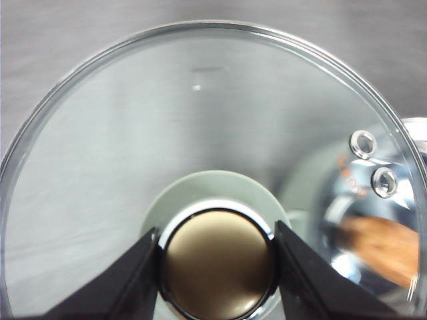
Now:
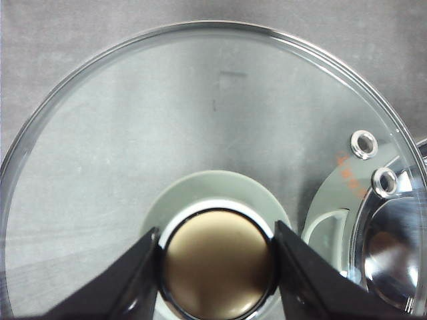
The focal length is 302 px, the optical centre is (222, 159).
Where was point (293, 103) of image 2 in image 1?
[248, 106]
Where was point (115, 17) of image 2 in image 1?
[63, 39]
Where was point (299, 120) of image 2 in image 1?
[256, 123]
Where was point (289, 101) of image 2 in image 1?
[244, 105]
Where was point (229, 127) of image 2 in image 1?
[189, 136]
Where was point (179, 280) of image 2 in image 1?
moved
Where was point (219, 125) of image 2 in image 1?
[178, 135]
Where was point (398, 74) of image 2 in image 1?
hidden
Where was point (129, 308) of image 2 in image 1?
on the gripper
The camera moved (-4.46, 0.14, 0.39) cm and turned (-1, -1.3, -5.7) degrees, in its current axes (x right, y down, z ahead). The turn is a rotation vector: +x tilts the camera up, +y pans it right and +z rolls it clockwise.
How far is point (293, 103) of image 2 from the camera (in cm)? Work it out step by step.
In image 1: (248, 106)
Lens distortion: small
Corrected for the turn = (248, 106) rotated by (1, 1.3, 5.7) degrees = (260, 104)
Shift in x = 260 − 293 = -33 px
Pixels from centre = 260 − 222 = 38 px
Depth = (focal length × move right − pixels from centre × move ahead) / shift = (302 × (-4.46) − 38 × 0.39) / (-33) = (-1346.92 − 14.82) / (-33) = -1361.74 / (-33) = 41.3 cm
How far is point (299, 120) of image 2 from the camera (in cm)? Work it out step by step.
In image 1: (256, 123)
Lens distortion: small
Corrected for the turn = (256, 123) rotated by (1, 1.3, 5.7) degrees = (267, 121)
Shift in x = 267 − 299 = -32 px
Pixels from centre = 267 − 222 = 45 px
Depth = (focal length × move right − pixels from centre × move ahead) / shift = (302 × (-4.46) − 45 × 0.39) / (-32) = (-1346.92 − 17.55) / (-32) = -1364.47 / (-32) = 42.6 cm
